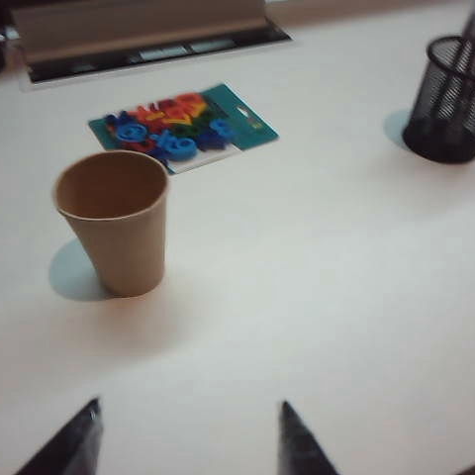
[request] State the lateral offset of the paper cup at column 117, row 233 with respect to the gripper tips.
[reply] left: 2.6 in
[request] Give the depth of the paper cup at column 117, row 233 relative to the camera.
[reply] 11.3 in
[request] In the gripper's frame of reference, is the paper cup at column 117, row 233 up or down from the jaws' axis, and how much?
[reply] down: 2.3 in
